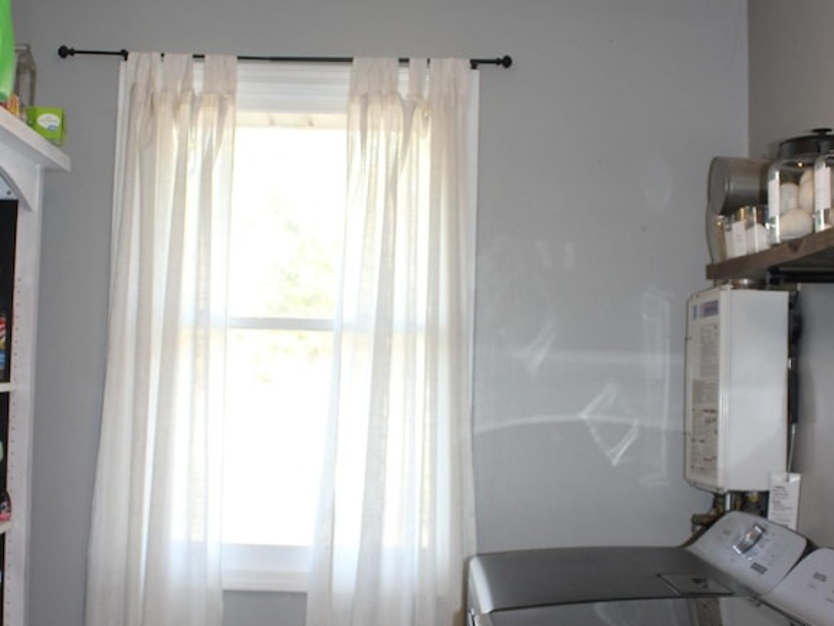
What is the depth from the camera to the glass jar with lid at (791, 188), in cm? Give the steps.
Opposite edges: (799, 135), (788, 241)
Physical span parallel to the image plane ≈ 20.6 cm
Span in pixels = √((799 - 788)² + (241 - 135)²) = 107 px
Focal length ≈ 1010 px
Depth = focal length · physical span / span in pixels = 1010 · 20.6 / 107 = 194.4 cm
